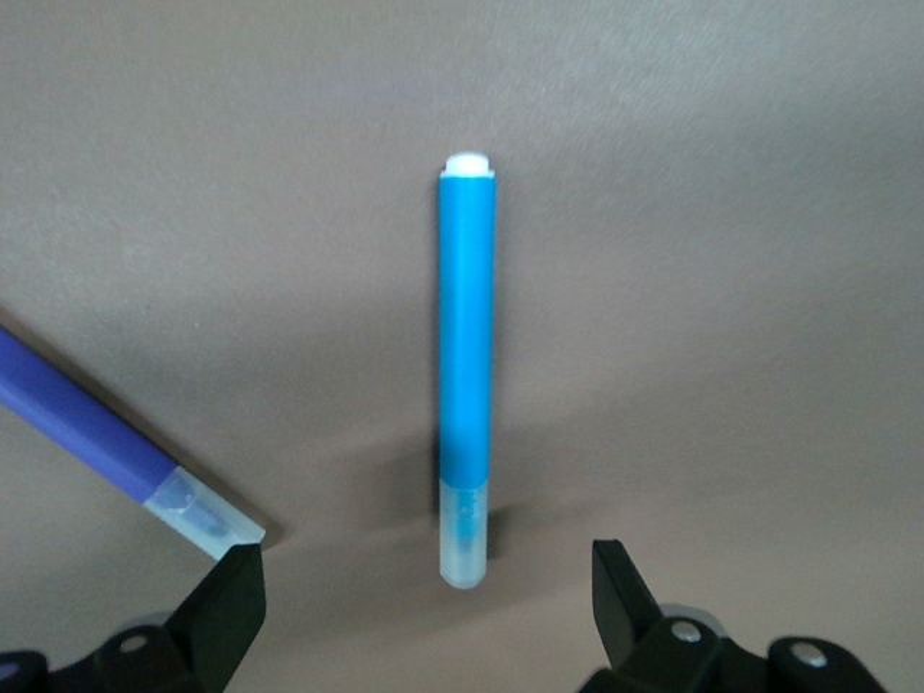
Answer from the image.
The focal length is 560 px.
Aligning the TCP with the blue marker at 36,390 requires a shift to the left.
